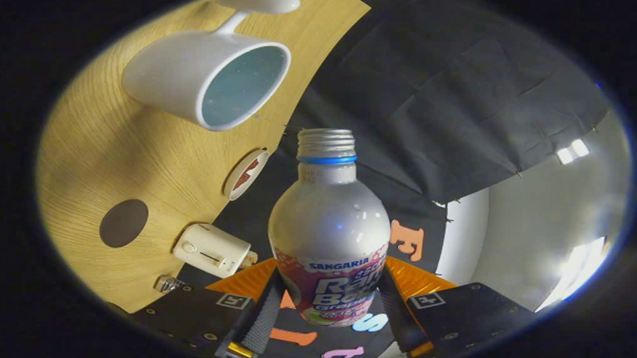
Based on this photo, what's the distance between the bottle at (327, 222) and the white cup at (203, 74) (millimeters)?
104 millimeters

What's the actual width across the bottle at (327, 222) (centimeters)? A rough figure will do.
6 centimeters

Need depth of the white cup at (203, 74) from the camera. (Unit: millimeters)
74 millimeters

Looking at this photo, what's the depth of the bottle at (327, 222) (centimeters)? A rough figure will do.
9 centimeters

